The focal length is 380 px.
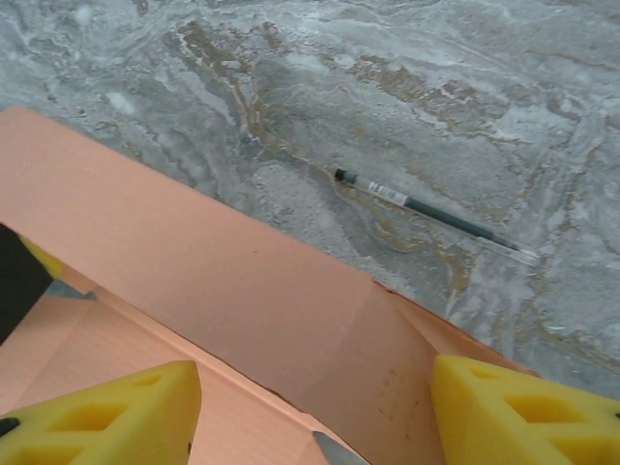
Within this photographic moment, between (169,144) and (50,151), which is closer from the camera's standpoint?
(50,151)

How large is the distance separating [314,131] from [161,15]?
0.614 feet

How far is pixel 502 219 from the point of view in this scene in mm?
255

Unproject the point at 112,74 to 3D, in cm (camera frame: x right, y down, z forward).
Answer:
(-17.1, -13.7, 32.3)

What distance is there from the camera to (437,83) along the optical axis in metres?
0.29

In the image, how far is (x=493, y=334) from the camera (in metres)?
0.23

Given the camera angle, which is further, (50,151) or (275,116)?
(275,116)

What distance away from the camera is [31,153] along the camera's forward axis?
126mm

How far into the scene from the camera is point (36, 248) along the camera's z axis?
14.2 cm

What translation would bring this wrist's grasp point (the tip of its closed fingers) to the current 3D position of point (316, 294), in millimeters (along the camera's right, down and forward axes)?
(0, -19, 7)

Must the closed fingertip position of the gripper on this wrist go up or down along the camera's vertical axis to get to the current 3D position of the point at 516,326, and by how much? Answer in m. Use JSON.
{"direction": "down", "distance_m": 0.023}

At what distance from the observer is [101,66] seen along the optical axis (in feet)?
1.07

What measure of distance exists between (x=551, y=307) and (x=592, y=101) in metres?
0.16

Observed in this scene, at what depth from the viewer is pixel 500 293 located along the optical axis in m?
0.24

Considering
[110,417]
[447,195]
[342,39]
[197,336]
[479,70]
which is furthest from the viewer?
[342,39]

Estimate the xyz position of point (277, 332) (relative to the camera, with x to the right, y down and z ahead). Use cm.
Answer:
(-0.8, 2.5, 9.4)

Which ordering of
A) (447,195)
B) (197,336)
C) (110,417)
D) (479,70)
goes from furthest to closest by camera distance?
(479,70), (447,195), (197,336), (110,417)

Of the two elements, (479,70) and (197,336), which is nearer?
(197,336)

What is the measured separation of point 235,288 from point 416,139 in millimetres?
219

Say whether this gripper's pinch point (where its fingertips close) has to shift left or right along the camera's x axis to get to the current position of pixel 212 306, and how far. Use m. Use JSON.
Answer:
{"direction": "left", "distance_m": 0.026}

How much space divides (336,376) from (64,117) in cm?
33.6

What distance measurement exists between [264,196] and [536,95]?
215 millimetres

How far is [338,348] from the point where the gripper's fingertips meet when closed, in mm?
9

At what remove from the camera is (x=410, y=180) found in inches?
10.60

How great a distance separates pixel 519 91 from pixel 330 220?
17.3cm

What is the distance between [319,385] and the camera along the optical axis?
0.09 metres

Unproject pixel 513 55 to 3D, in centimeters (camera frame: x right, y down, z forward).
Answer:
(15.7, -13.7, 29.0)
